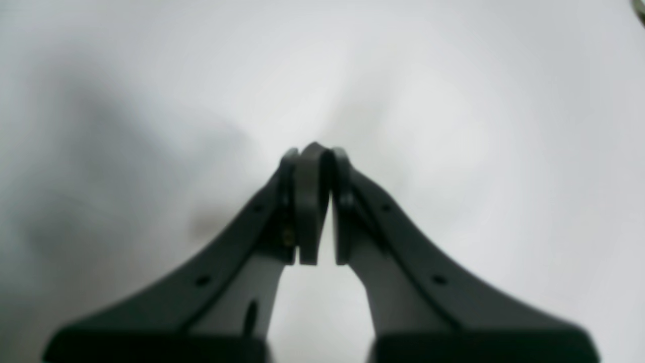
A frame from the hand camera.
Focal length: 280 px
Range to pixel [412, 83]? 227 mm
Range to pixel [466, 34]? 244 mm
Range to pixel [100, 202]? 177 mm
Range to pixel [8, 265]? 163 mm
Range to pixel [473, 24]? 248 mm
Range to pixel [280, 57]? 215 mm
